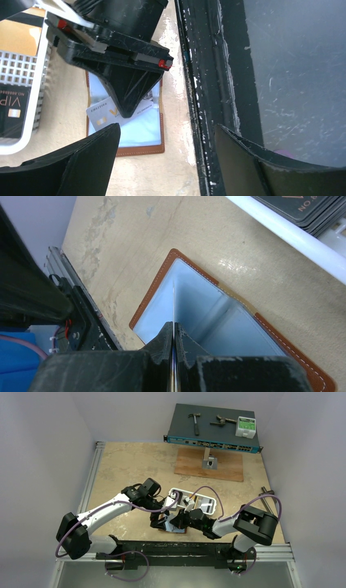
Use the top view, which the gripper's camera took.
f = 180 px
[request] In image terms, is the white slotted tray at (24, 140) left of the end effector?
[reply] Yes.
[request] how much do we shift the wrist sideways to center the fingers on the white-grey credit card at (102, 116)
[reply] Left 83 mm.
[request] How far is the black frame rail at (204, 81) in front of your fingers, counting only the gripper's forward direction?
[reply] Approx. 131 mm.
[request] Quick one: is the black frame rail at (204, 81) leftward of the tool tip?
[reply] No.
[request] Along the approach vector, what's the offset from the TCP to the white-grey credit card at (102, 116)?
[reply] Approx. 47 mm.
